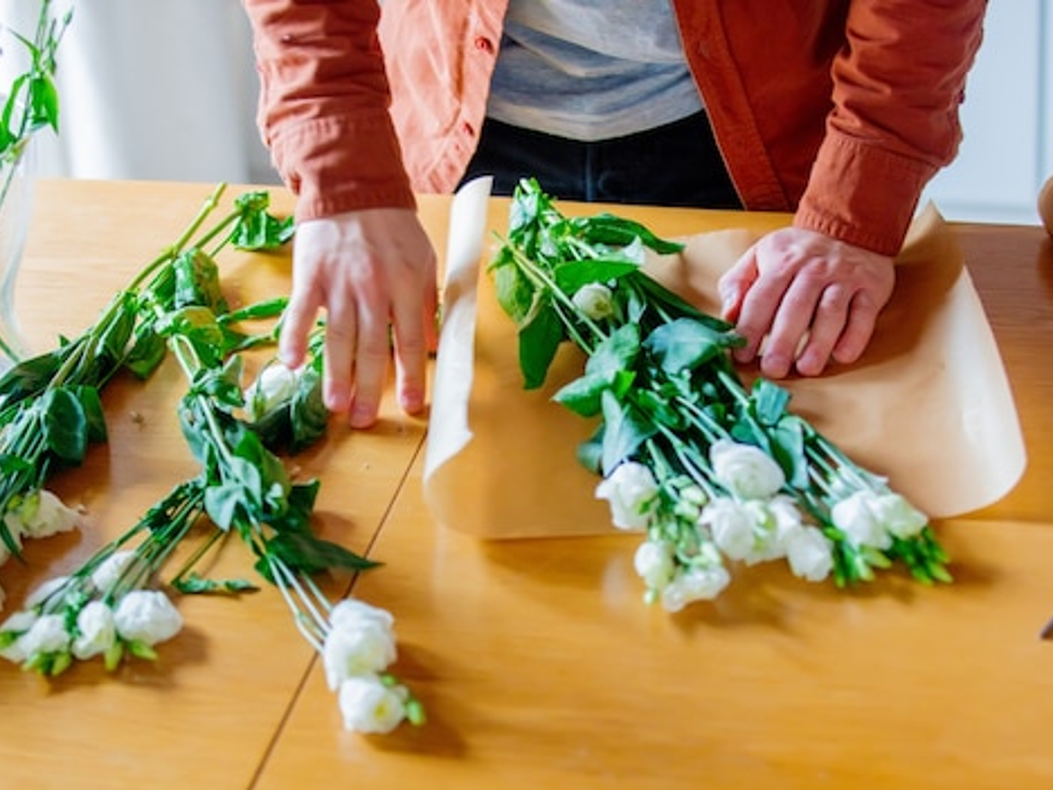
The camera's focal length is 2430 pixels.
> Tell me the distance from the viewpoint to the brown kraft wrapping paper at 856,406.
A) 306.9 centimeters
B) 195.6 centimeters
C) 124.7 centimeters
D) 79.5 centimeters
B
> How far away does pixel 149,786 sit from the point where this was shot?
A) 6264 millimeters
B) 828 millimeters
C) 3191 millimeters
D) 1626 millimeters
D
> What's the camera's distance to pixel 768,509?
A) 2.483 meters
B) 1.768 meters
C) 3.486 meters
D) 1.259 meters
B
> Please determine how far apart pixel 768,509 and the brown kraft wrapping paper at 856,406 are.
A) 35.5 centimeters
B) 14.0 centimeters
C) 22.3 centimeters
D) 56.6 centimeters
C
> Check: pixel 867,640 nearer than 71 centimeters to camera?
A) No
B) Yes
A
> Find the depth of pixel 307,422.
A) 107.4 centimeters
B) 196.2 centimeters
B
